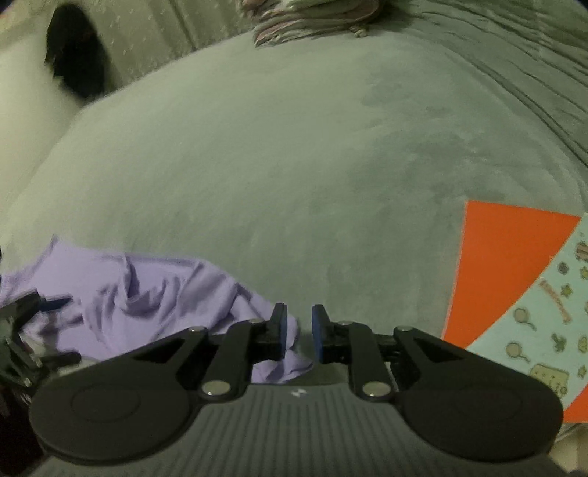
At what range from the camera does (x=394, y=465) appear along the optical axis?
3.0cm

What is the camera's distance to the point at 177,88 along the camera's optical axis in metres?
0.672

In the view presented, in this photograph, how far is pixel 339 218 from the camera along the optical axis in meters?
0.226

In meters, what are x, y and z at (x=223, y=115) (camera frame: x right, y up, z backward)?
(-0.124, 0.220, -0.423)

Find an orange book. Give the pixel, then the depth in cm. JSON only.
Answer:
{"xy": [504, 264], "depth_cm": 15.3}

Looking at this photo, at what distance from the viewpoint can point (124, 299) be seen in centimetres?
22.1

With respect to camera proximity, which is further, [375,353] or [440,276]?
[440,276]

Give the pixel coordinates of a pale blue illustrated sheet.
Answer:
(543, 330)

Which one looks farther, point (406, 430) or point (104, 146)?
point (104, 146)

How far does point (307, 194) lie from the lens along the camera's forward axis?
0.252 meters

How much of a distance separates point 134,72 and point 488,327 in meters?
2.893

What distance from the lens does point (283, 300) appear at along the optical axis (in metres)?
0.196

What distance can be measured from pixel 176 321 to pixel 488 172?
303 mm

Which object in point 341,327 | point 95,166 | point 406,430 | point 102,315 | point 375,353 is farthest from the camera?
point 95,166

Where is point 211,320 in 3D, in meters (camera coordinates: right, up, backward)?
(-0.061, -0.055, -0.185)

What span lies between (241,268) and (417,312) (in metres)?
0.139

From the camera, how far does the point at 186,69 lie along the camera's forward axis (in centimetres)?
84.3

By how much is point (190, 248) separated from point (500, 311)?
26.4cm

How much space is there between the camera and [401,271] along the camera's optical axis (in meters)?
0.183
